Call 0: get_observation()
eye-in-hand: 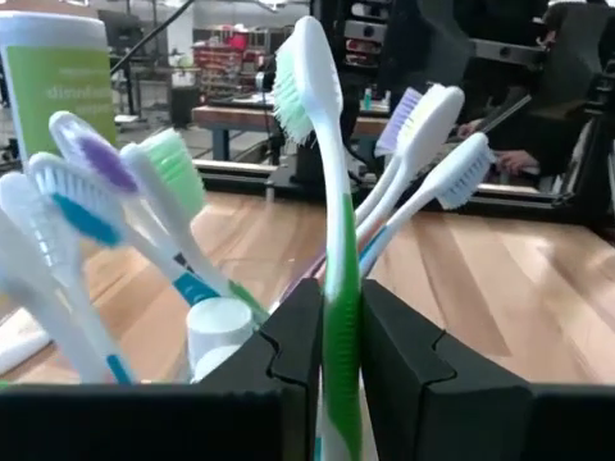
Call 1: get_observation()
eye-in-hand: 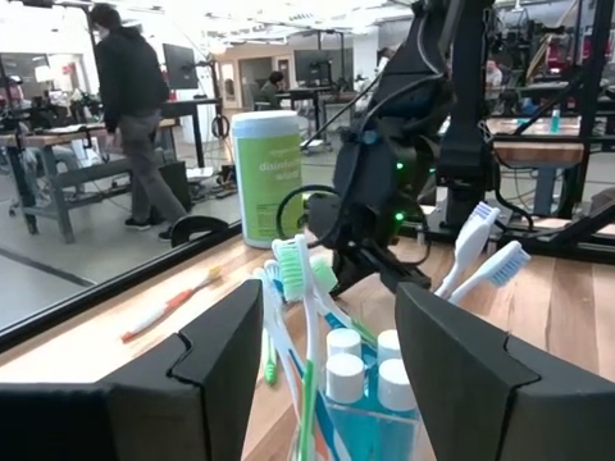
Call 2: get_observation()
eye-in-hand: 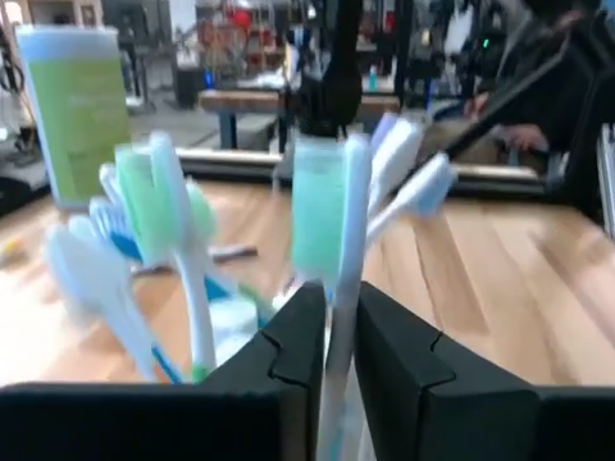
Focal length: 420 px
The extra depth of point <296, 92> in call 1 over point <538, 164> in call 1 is 359.3 centimetres.
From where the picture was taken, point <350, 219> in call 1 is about 41.5 centimetres away.
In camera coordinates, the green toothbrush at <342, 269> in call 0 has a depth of 10.1 centimetres.
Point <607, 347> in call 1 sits 40.3 centimetres from the camera.
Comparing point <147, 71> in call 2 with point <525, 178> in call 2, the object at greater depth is point <147, 71> in call 2.
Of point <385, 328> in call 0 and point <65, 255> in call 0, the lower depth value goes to point <385, 328> in call 0.
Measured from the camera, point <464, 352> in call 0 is 6.8 centimetres away.
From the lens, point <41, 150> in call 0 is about 45.6 centimetres away.
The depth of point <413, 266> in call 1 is 45.9 centimetres.
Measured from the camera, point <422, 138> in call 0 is 15.6 centimetres away.
